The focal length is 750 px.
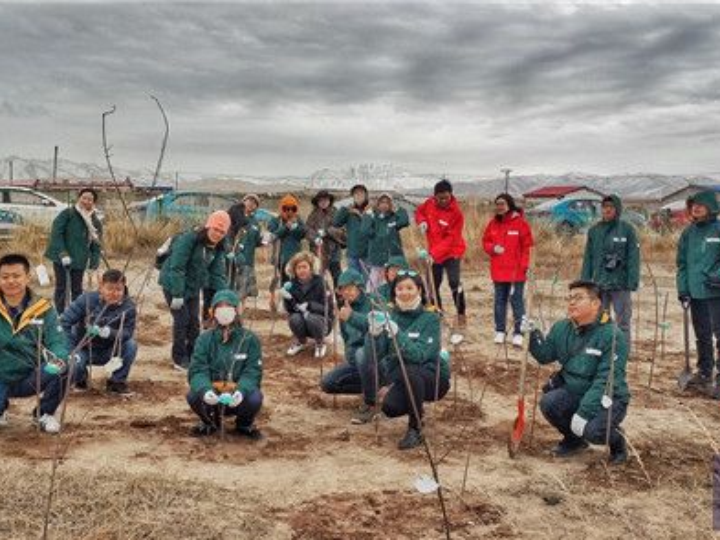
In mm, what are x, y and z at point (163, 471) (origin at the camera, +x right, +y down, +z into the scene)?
(-898, 923, 3448)

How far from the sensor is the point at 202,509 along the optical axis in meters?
2.99

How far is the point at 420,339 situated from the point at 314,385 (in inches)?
55.8

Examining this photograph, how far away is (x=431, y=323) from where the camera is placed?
4151 millimetres

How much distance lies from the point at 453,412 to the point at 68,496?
233 cm

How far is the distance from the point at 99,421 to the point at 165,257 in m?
1.76

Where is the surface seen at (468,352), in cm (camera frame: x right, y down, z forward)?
(93, 71, 646)

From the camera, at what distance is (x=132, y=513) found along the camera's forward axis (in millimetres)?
2913

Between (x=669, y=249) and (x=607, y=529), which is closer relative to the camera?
(x=607, y=529)

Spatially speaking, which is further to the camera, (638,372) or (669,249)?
(669,249)

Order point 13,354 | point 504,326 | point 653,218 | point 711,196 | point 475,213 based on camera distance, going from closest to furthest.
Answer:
point 13,354 → point 711,196 → point 504,326 → point 475,213 → point 653,218

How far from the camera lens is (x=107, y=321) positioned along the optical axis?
4811mm

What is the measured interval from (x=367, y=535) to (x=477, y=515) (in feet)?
1.63

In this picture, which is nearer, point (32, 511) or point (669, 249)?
point (32, 511)

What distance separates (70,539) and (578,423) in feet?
7.42

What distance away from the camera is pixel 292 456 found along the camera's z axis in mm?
3730

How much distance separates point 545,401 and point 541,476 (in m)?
0.44

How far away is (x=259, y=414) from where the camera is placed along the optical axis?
4.52m

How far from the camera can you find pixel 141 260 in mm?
13001

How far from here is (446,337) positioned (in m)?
6.91

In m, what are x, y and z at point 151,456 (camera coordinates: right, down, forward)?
(-1.01, 0.90, 3.64)

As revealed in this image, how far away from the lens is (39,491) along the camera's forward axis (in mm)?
3072

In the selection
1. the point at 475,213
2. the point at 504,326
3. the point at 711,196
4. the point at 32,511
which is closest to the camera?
the point at 32,511
